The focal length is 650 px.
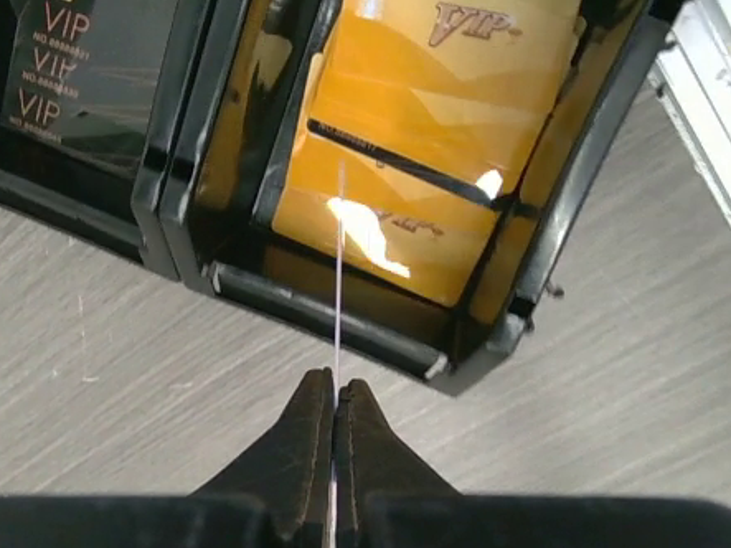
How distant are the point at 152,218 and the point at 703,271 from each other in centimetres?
21.3

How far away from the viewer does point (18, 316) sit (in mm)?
311

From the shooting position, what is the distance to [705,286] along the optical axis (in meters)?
0.264

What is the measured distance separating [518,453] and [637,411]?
5.4 cm

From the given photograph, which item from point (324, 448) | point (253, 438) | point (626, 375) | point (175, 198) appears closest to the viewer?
point (324, 448)

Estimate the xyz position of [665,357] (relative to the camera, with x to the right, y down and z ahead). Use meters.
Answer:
(0.127, 0.035, 0.273)

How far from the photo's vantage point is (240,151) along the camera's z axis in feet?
0.758

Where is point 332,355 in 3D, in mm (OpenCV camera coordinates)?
(-15, 37, 293)

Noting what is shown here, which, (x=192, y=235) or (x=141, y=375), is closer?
(x=192, y=235)

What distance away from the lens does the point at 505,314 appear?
0.198 meters

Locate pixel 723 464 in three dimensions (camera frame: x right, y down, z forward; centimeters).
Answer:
(15.7, 8.4, 28.1)

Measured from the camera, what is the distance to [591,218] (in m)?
0.265

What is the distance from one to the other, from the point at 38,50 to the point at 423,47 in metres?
0.156

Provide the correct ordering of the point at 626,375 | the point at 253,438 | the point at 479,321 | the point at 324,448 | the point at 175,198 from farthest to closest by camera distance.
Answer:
the point at 253,438
the point at 626,375
the point at 479,321
the point at 175,198
the point at 324,448

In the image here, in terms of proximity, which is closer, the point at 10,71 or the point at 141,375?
the point at 10,71

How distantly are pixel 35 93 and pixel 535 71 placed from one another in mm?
203

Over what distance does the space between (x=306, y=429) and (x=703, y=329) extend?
0.223 m

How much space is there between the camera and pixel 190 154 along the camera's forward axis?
0.647 feet

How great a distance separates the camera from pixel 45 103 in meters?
0.270

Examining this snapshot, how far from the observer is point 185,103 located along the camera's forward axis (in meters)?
0.195

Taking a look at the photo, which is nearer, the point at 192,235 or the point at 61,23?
the point at 192,235

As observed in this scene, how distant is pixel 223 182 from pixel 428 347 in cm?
9.4

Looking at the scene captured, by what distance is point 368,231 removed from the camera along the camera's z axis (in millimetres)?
267
